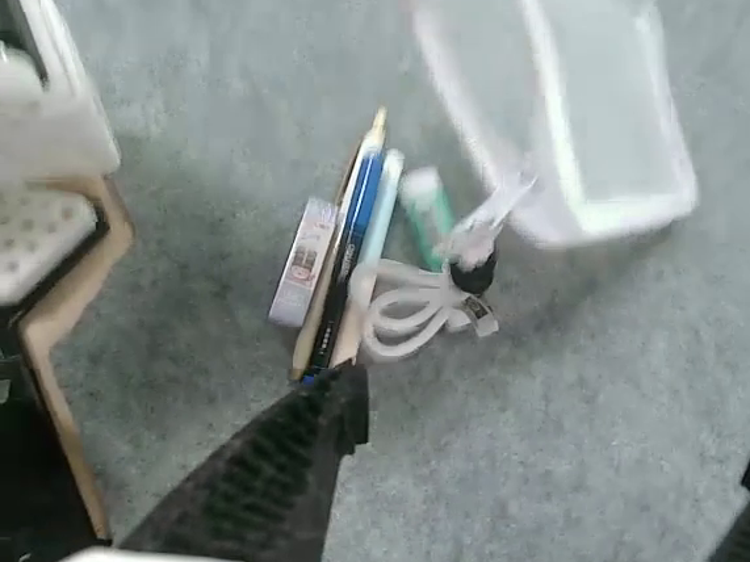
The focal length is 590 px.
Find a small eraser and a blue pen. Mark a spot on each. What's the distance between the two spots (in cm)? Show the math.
Small eraser: at (294, 292), depth ≈ 27.4 cm
Blue pen: at (364, 193), depth ≈ 28.4 cm
Gap in the image plane ≈ 5.7 cm
Depth gap = 28.4 − 27.4 = 1.0 cm
Distance = √(gap in the image plane² + depth gap²) = √(5.7² + 1.0²) = 5.8 cm
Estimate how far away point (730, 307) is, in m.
0.356
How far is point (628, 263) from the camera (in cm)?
34.0
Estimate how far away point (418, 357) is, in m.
0.302
